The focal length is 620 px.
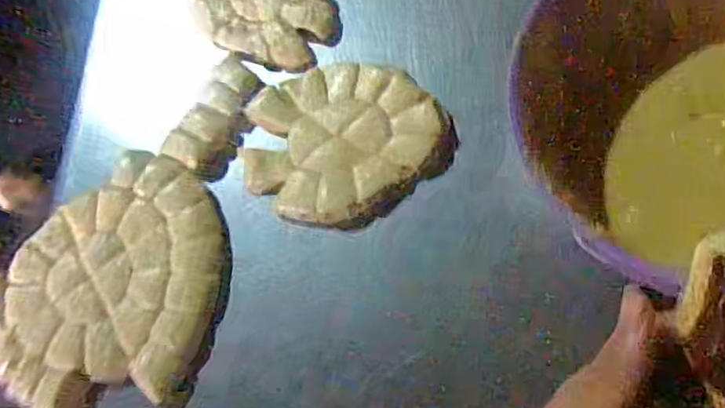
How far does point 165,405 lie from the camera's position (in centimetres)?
54.4

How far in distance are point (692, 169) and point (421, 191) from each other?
0.231 m

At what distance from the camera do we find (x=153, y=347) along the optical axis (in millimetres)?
554

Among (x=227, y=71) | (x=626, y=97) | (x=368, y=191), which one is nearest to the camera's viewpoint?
(x=626, y=97)

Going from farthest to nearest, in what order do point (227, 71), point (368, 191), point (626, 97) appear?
point (227, 71) > point (368, 191) > point (626, 97)

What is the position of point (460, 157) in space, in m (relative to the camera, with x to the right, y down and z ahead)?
(0.090, -0.043, 0.551)

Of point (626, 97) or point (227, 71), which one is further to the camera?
point (227, 71)

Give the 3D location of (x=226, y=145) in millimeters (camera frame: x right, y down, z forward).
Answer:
(-122, -55, 594)

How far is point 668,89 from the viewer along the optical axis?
0.476 m

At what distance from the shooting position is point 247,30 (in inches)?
24.31

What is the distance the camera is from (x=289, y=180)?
0.569 m

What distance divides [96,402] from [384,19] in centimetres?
41.7

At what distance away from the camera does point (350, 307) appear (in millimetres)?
531

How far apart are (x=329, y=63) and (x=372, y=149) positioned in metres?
0.106

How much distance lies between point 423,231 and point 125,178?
272 millimetres

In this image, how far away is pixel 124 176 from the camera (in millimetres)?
596

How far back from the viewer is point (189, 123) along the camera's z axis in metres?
0.604

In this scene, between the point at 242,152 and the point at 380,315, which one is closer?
the point at 380,315

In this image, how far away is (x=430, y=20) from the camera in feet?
1.952

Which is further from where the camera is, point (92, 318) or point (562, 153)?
point (92, 318)

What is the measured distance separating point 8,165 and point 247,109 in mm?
227

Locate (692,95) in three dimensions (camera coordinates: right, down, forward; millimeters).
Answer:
(274, -90, 472)

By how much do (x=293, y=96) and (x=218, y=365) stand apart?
0.796 feet
